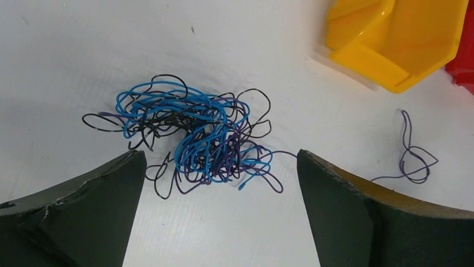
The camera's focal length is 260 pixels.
Prompt: If this photo were placed immediately to the left of another photo, would the glossy yellow plastic bin at <395, 20> be closer to the join than to this photo's outer edge?
Response: Yes

Prompt: Is the claim 'the red two-compartment bin at <461, 67> is not on the right side of the photo' correct?
Response: No

